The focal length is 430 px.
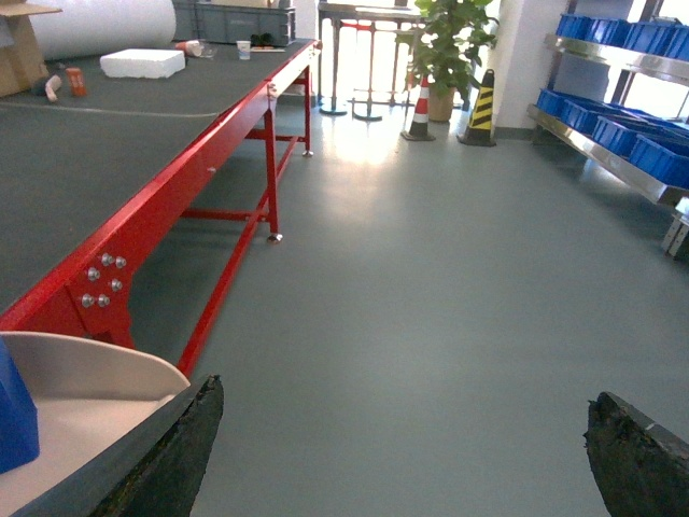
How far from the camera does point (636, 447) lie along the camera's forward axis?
0.265 ft

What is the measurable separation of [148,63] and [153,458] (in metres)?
1.946

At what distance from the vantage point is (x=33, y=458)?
0.794ft

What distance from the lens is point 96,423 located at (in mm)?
265

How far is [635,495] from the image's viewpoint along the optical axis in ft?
0.274

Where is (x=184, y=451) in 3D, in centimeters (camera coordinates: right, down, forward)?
(-3.2, 3.6, 8.3)

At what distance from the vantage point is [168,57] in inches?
68.42

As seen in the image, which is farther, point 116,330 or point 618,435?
point 116,330

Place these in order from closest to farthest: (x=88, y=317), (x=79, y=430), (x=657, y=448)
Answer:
(x=657, y=448)
(x=79, y=430)
(x=88, y=317)

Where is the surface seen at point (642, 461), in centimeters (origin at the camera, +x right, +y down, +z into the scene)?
(5.3, 3.6, 7.9)

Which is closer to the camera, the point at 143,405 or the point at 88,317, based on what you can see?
the point at 143,405

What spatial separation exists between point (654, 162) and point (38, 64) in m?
2.912

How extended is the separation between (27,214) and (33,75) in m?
1.025

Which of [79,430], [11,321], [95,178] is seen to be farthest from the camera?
[95,178]

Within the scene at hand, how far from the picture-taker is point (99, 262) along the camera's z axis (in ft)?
2.154

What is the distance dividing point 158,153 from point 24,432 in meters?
0.912

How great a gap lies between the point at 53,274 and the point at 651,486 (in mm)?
707

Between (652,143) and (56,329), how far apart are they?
2.907 meters

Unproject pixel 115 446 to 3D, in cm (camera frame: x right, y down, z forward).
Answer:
(-4.1, 3.1, 7.5)

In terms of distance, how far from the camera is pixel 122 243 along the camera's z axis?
0.723 m

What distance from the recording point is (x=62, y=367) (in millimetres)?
268

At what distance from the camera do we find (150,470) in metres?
0.073

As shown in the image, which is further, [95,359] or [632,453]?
[95,359]
